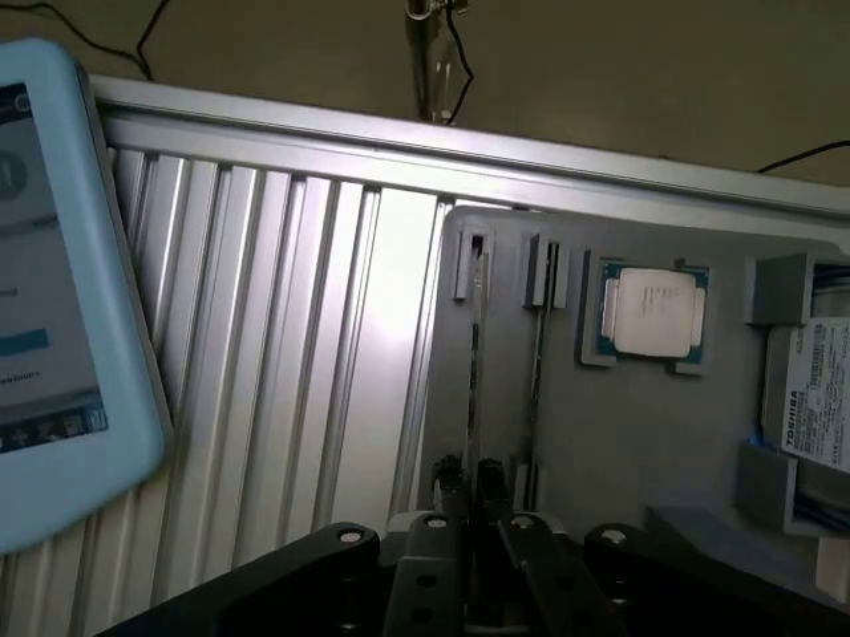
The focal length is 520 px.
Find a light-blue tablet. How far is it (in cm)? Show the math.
Location: (84, 412)
Endpoints: (85, 80), (85, 514)
Apparent span = 514 - 80 = 434 px
True span ≈ 20.4 cm
Depth = focal length × true span / apparent span = 520 × 20.4 / 434 = 24.4 cm
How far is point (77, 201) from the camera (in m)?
0.23
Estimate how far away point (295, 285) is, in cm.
27.6
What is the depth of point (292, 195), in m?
0.28
